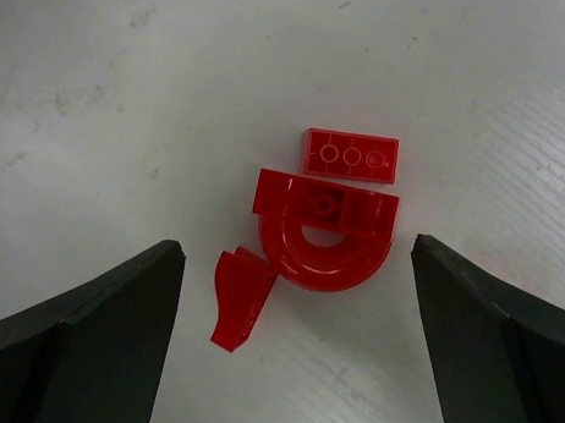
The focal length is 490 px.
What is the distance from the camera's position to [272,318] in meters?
0.187

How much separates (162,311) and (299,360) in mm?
71

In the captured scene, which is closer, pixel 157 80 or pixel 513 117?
pixel 513 117

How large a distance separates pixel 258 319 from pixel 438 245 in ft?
0.274

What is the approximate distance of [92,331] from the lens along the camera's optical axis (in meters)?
0.093

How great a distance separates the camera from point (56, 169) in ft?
0.693

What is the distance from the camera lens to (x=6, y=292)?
0.723ft

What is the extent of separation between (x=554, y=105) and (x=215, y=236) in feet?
0.432

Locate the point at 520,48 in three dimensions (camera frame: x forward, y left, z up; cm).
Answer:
(15.8, -8.2, 5.6)

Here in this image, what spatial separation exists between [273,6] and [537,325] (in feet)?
0.495

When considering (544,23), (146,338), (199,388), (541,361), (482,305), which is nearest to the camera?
(541,361)

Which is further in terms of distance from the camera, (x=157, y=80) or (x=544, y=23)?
(x=157, y=80)

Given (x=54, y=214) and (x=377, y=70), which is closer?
(x=377, y=70)

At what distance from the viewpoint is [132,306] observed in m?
0.112

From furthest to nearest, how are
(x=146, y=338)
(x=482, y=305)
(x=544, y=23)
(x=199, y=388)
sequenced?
(x=199, y=388)
(x=544, y=23)
(x=146, y=338)
(x=482, y=305)

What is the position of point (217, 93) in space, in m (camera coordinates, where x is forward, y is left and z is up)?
(0.190, 0.026, 0.047)

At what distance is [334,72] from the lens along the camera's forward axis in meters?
0.177

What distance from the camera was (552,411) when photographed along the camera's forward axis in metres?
0.061

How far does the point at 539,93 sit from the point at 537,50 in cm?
1.5

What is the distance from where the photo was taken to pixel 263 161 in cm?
18.5

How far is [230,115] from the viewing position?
189mm

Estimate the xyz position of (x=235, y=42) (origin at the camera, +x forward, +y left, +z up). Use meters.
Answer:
(0.187, 0.018, 0.066)

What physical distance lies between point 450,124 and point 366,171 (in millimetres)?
35
